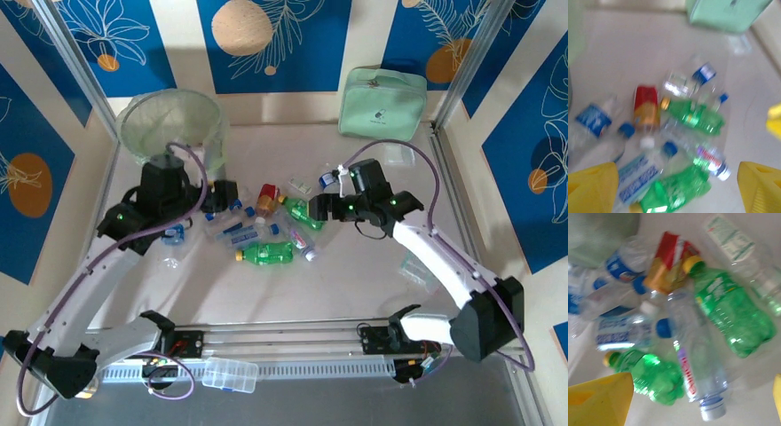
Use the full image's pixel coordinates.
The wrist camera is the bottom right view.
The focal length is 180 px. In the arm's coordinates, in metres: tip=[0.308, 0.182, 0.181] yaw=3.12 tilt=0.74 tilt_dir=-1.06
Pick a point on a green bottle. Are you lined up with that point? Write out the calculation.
Green bottle: pixel (734, 310)
Going straight down, the gripper lands at: (752, 360)
Offset right in the image ≈ -0.009 m
Offset up in the image ≈ 0.061 m
Image right, in the arm's axes = (cos(yaw), sin(yaw)) = (cos(3.12), sin(3.12)) = (-1.000, 0.022)
Image up, in the arm's axes = (-sin(yaw), cos(yaw)) = (-0.022, -1.000)
Move = offset right · image right + offset up · image up = -0.009 · (-1.000, 0.022) + 0.061 · (-0.022, -1.000) = (0.008, -0.061) m
Target = tip + move = (0.308, 0.182) + (0.008, -0.061) = (0.316, 0.121) m
Length of the move = √(0.008² + (-0.061)²) = 0.062 m
Lined up (within 0.02 m)? 0.062 ≥ 0.02, so no
